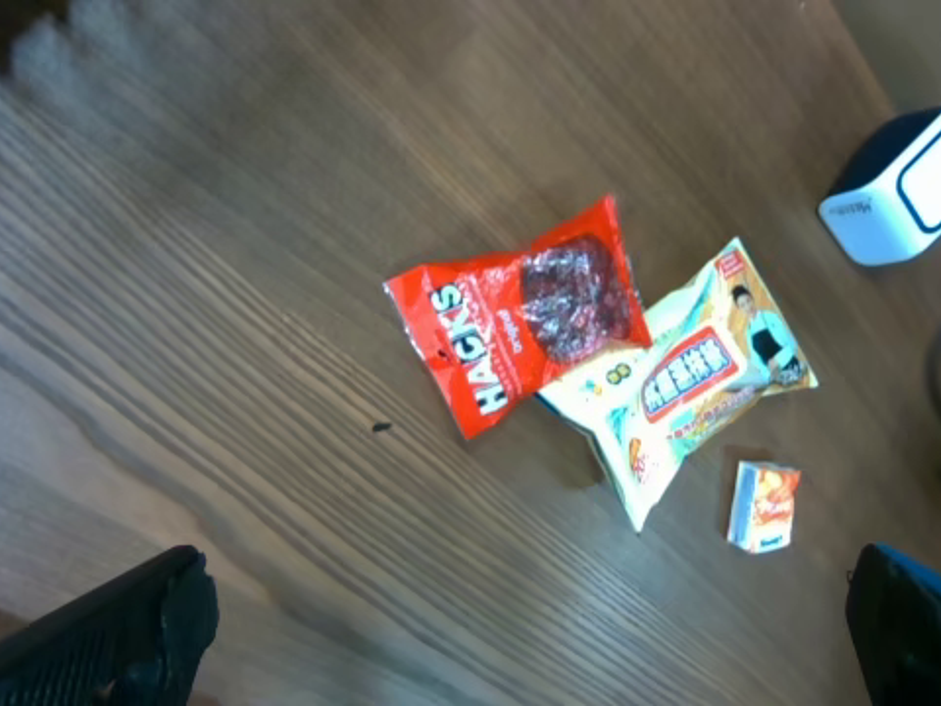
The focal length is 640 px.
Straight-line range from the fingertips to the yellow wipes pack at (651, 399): 15.2 inches.
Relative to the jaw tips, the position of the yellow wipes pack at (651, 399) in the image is higher.
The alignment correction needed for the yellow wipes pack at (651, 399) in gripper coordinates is 3.4 inches to the right and 6.5 inches down.
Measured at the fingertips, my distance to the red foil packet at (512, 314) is 12.6 inches.
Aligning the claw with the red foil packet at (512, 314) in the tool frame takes 0.5 inches to the left and 3.4 inches down.
